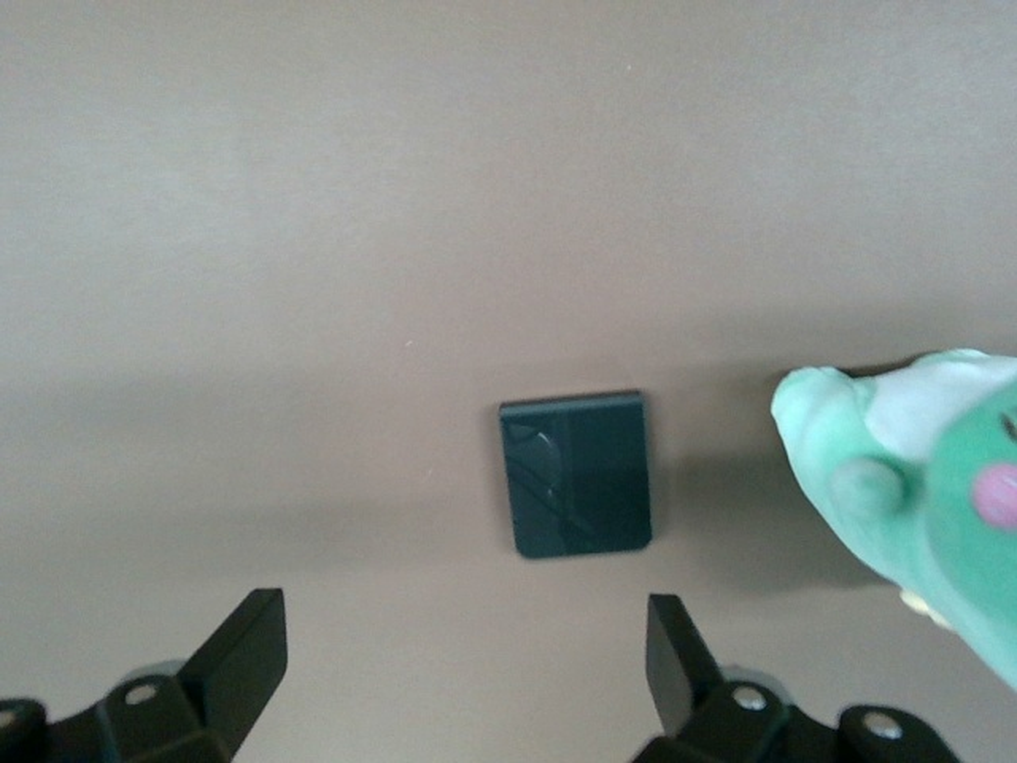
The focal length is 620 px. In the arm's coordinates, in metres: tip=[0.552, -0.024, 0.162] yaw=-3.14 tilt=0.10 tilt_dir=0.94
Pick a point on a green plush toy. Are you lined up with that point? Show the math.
Green plush toy: pixel (901, 457)
Where the gripper would land: (506, 441)
Error right in the image: about 0.146 m
Error up in the image: about 0.022 m, after correcting for the viewing angle (in raw pixels, the point is below the landing spot)
Image right, in the arm's axes = (cos(yaw), sin(yaw)) = (cos(-3.14), sin(-3.14)) = (-1.000, -0.002)
Image up, in the arm's axes = (-sin(yaw), cos(yaw)) = (0.002, -1.000)
Move = error right * image right + error up * image up = 0.146 * (-1.000, -0.002) + 0.022 * (0.002, -1.000) = (-0.146, -0.022) m
Goal = tip + move = (0.552, -0.024) + (-0.146, -0.022) = (0.406, -0.046) m
Length of the move = sqrt((-0.146)^2 + (-0.022)^2) = 0.148 m
Lined up (within 0.02 m)? 0.148 >= 0.02, so no
